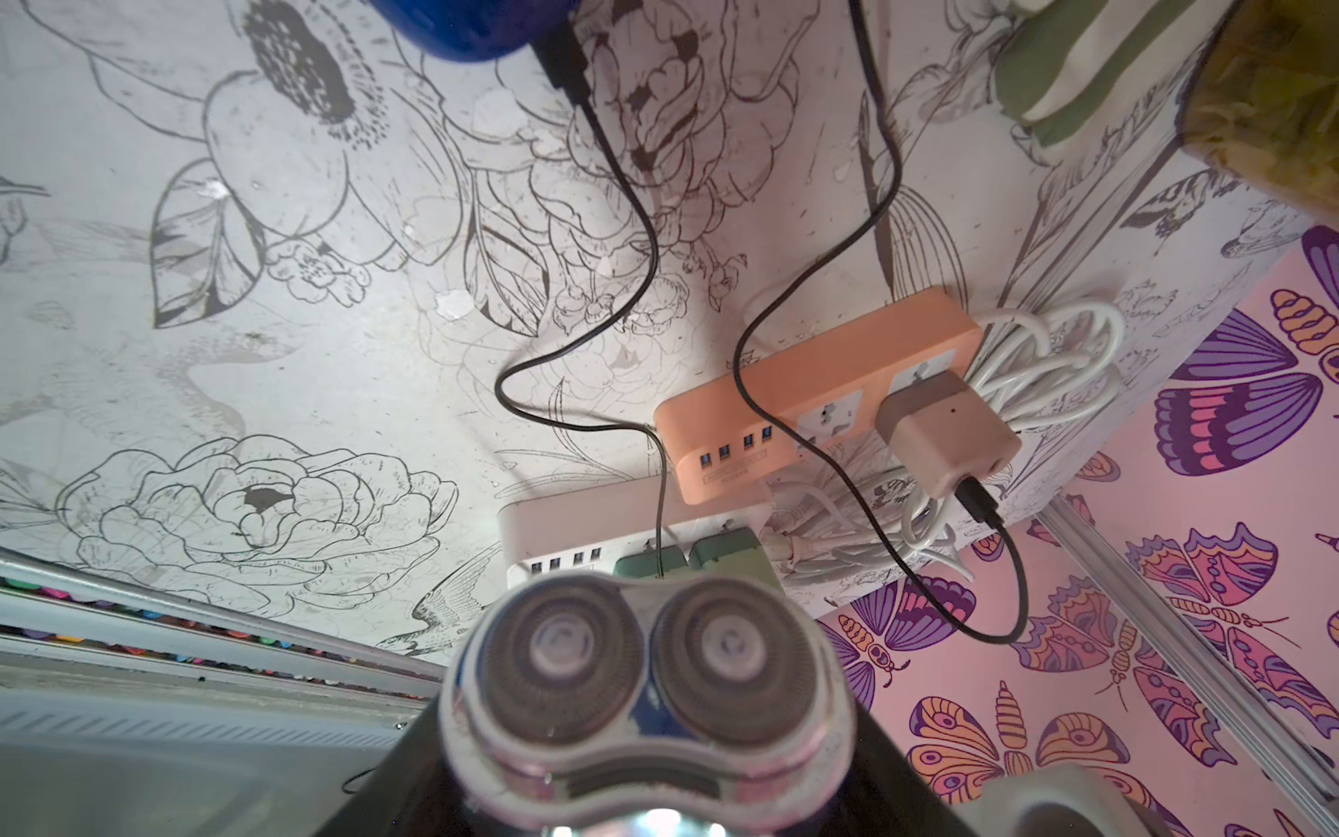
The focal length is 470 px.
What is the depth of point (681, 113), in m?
0.14
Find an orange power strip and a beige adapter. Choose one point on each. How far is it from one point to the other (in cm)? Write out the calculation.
Orange power strip: at (820, 385), depth ≈ 21.9 cm
Beige adapter: at (941, 428), depth ≈ 22.1 cm
Gap across the image ≈ 6.1 cm
Depth gap = 22.1 − 21.9 = 0.2 cm
Distance = √(gap across the image² + depth gap²) = √(6.1² + 0.2²) = 6.1 cm
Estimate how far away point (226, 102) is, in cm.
10.5
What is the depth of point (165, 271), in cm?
12.3
